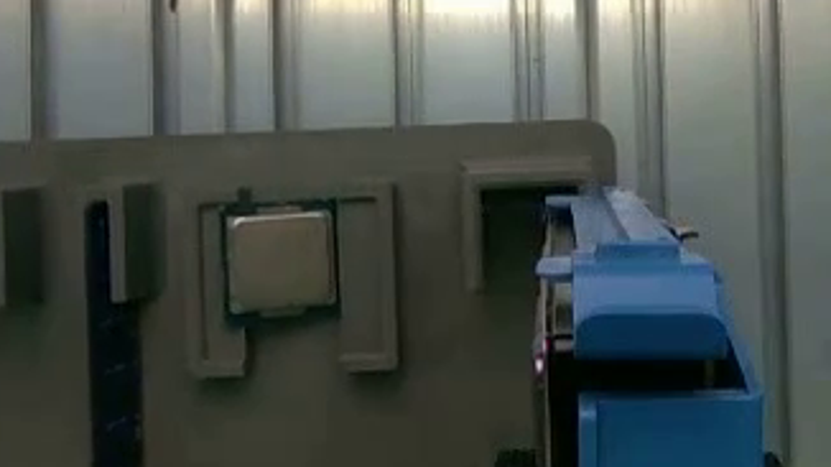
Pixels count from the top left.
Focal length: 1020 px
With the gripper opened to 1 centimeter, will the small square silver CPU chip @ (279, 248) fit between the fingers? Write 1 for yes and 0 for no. 0
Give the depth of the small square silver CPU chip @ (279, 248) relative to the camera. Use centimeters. 31.6
